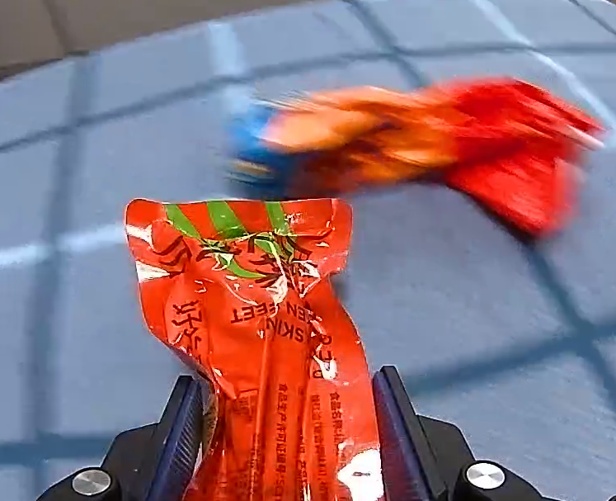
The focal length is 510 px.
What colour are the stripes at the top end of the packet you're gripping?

Green

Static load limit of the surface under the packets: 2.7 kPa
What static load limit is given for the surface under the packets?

2.7 kPa

How far does the camera sit from the flat red snack wrapper at (x=279, y=459) in centimetres? Answer in a sentence.

The flat red snack wrapper at (x=279, y=459) appears at a camera distance of 9.8 centimetres.

How far away from the viewer does the bag at (x=420, y=145) sit in centimetres? Answer in a sentence.

The bag at (x=420, y=145) sits 21.9 centimetres from the camera.

Find the distance between the spot at (x=1, y=135) and the bag at (x=420, y=145). In centimetres, please. Answer in a sentence.

The vector from the spot at (x=1, y=135) to the bag at (x=420, y=145) has a length of 27.7 centimetres.

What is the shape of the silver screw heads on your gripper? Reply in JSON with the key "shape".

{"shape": "round"}

Along the viewing direction, how far away is the spot at (x=169, y=493) in centimetres? Answer in a sentence.

In camera coordinates, the spot at (x=169, y=493) has a depth of 7.8 centimetres.

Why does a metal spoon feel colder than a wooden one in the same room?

Metal conducts heat away from your hand faster than wood does.

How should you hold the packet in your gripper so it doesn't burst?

Gently, without squeezing hard

